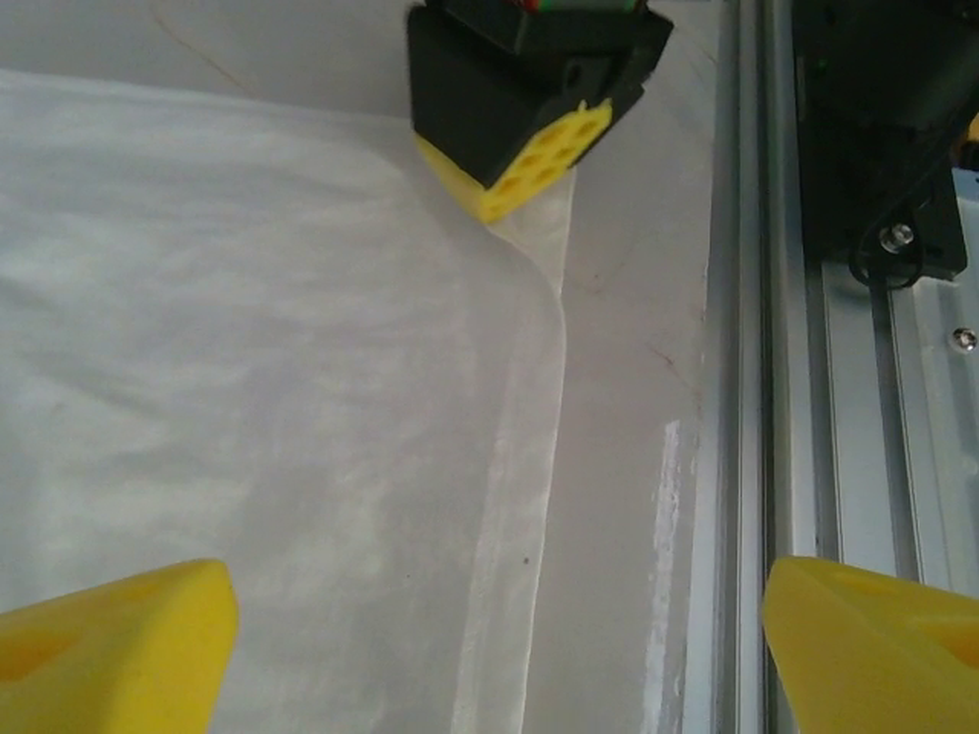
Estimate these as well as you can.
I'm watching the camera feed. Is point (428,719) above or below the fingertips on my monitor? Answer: Below
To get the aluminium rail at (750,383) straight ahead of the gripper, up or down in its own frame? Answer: Down
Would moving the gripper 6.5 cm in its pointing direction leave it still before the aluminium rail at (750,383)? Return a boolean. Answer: True
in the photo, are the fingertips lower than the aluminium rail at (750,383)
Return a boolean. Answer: True
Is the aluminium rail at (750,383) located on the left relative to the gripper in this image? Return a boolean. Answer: False
